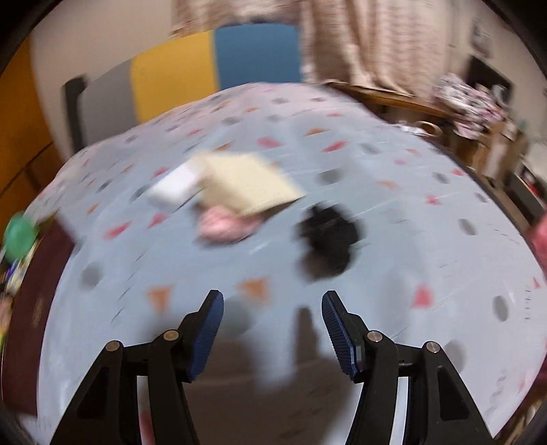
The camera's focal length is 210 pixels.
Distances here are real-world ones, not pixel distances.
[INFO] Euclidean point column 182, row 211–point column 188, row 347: 0.195 m.
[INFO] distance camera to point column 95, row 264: 0.173 m.
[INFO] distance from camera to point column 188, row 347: 0.069 m.
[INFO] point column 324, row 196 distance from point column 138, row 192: 0.267 m.
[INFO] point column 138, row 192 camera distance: 0.270 m.
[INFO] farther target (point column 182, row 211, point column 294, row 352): Point column 182, row 211.
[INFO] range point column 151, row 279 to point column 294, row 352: 0.141 m.
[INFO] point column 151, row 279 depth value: 0.171 m.
